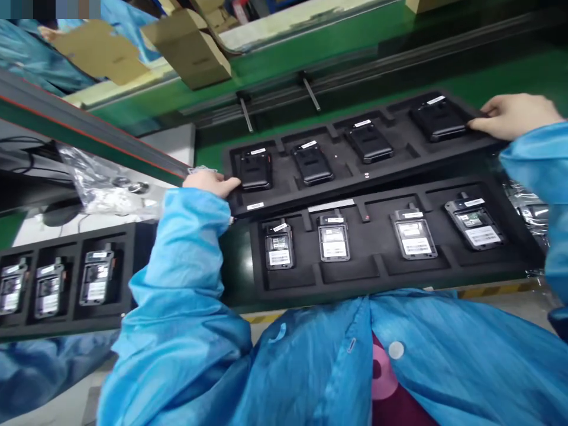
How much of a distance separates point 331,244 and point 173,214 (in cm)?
26.6

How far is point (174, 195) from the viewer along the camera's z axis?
306mm

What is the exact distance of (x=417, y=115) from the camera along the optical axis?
308 mm

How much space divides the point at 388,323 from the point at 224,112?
2.996 ft

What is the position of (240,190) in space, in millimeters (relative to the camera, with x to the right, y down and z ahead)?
(-78, -56, 376)

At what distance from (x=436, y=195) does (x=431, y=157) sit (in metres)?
0.106

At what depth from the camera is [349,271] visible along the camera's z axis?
0.328 meters

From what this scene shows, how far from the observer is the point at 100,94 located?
48.21 inches

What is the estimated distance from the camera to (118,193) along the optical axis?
640 millimetres

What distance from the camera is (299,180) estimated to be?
1.177ft

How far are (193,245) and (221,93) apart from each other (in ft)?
3.084

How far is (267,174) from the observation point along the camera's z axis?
1.217ft

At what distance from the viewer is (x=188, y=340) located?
20.9 centimetres

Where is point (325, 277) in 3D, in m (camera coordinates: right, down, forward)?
(0.079, 0.161, 0.338)

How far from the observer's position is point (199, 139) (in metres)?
0.852

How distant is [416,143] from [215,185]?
0.358 metres

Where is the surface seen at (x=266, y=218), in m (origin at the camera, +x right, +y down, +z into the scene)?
(-0.033, 0.015, 0.413)
